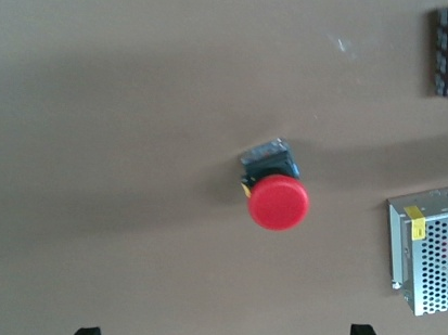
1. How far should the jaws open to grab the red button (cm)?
about 3.8 cm
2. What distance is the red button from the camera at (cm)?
about 26.4 cm
